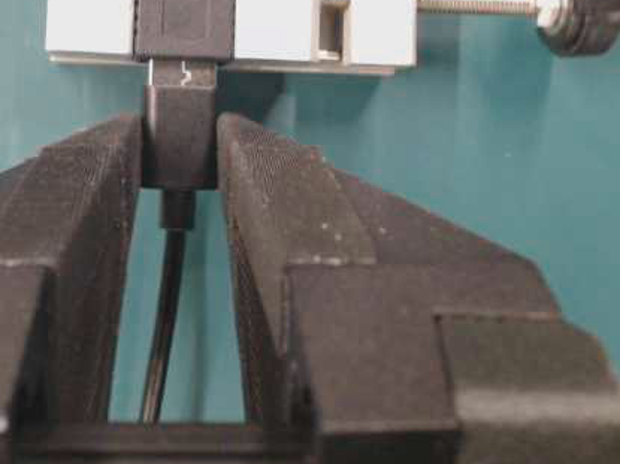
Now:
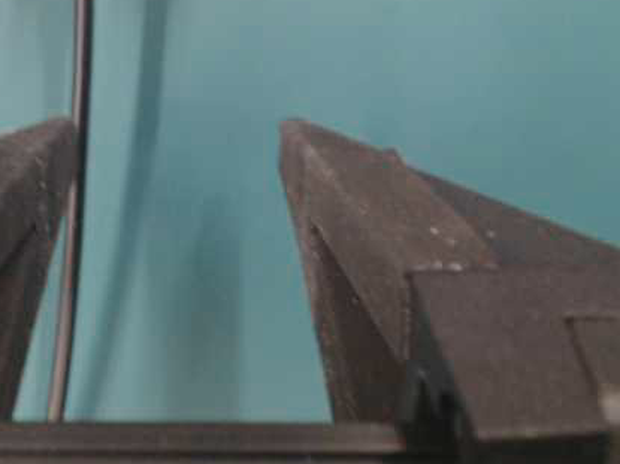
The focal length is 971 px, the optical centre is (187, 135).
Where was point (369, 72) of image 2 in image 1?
hidden
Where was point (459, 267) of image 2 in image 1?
on the gripper
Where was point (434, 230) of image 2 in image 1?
on the gripper
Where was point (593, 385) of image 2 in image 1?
on the gripper
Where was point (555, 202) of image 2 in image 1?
hidden
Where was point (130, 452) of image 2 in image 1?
on the gripper
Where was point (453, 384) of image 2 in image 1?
on the gripper
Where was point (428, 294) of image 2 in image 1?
on the gripper
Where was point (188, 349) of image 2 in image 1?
out of view
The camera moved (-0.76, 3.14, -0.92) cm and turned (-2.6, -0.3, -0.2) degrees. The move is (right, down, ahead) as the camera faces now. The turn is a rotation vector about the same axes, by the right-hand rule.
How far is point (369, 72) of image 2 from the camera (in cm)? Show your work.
Same point in image 1: hidden, so can't triangulate
Depth by eye: about 19.5 cm
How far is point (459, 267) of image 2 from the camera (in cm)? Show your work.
Same point in image 1: it moves with the camera, so can't triangulate
Depth by eye: about 8.7 cm
